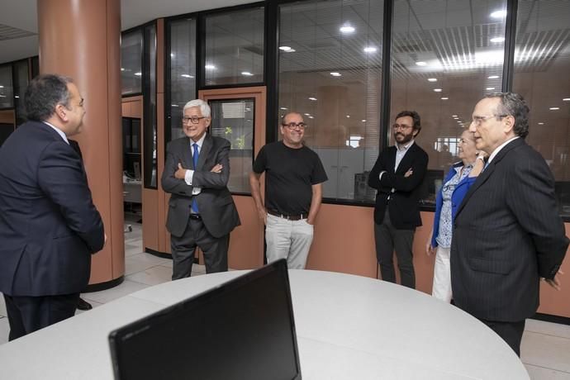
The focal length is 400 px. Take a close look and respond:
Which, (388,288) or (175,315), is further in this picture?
(388,288)

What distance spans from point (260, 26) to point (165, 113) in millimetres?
1665

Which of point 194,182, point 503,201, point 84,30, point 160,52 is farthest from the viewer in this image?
point 160,52

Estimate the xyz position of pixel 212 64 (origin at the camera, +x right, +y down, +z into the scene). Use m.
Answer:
(-0.90, -1.55, 4.95)

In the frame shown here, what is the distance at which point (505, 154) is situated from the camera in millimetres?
1705

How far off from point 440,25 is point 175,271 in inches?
132

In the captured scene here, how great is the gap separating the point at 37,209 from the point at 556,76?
407cm

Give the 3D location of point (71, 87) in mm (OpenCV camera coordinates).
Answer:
(-1004, -484, 1879)

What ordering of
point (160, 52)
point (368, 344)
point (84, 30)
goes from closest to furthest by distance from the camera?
point (368, 344) → point (84, 30) → point (160, 52)

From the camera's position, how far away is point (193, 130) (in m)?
3.06

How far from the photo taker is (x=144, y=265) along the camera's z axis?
5043 mm

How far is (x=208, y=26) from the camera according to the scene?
494 cm

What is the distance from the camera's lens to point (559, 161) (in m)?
3.57

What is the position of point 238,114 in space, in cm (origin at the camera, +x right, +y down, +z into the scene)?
(-57, -92, 484)

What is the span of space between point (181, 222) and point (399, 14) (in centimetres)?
296

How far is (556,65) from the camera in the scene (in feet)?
11.6

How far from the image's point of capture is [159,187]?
17.6 feet

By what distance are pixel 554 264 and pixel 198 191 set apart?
2298mm

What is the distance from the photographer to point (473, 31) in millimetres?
3750

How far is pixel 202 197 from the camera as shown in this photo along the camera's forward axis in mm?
3035

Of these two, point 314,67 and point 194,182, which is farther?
point 314,67

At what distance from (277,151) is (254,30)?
200 centimetres

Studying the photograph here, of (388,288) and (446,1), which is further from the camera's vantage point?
(446,1)
